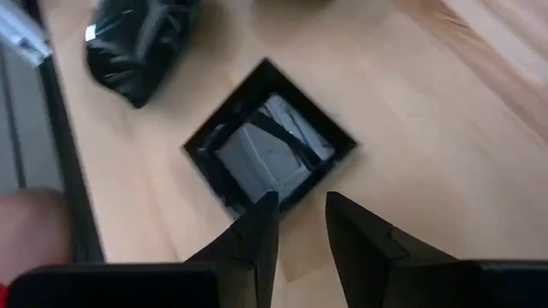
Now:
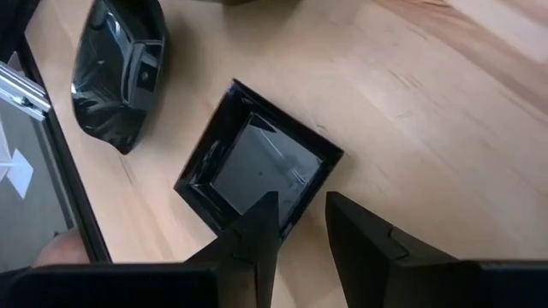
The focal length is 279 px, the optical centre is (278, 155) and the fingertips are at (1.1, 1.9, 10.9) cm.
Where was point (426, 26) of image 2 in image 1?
[446, 41]
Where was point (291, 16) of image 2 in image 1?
[322, 11]
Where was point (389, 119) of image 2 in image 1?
[400, 117]
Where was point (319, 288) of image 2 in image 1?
[312, 263]
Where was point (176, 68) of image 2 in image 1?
[198, 39]
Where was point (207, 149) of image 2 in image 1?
[221, 119]
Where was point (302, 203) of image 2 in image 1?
[306, 187]
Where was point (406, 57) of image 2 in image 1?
[423, 66]
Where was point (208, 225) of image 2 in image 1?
[207, 189]
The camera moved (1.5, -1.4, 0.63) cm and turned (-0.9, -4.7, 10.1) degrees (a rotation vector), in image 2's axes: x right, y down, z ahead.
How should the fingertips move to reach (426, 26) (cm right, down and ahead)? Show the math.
Match in image 1: (446, 41)
Lens distortion: small
Corrected for the turn = (446, 41) rotated by (0.9, 4.7, -10.1) degrees = (455, -2)
Shift in x = 455 - 426 = 29 px
Pixels from centre = 455 - 278 = 177 px
Depth = (focal length * move right - pixels from centre * move ahead) / shift = (279 * 1.5 - 177 * 0.63) / 29 = (418.5 - 111.51) / 29 = 306.99 / 29 = 10.6 cm
Right of the camera = (x - centre x) * depth / focal length = (426 - 278) * 10.6 / 279 = 5.6 cm
Down from the camera = (y - centre y) * depth / focal length = (26 - 155) * 10.6 / 279 = -4.9 cm
Offset = (right, down, depth) - fingertips = (5.6, -4.9, 10.6) - (1.1, 1.9, 10.9) = (4.5, -6.8, -0.3) cm
Between the fingers? no
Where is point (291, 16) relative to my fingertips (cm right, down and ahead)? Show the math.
Match in image 1: (322, 11)
Lens distortion: small
Corrected for the turn = (322, 11) rotated by (0.9, 4.7, -10.1) degrees = (319, -4)
Shift in x = 319 - 291 = 28 px
Pixels from centre = 319 - 278 = 41 px
Depth = (focal length * move right - pixels from centre * move ahead) / shift = (279 * 1.5 - 41 * 0.63) / 28 = (418.5 - 25.83) / 28 = 392.67 / 28 = 14.0 cm
Right of the camera = (x - centre x) * depth / focal length = (291 - 278) * 14.0 / 279 = 0.7 cm
Down from the camera = (y - centre y) * depth / focal length = (16 - 155) * 14.0 / 279 = -7.0 cm
Offset = (right, down, depth) - fingertips = (0.7, -7.0, 14.0) - (1.1, 1.9, 10.9) = (-0.4, -8.9, 3.1) cm
Between the fingers? no
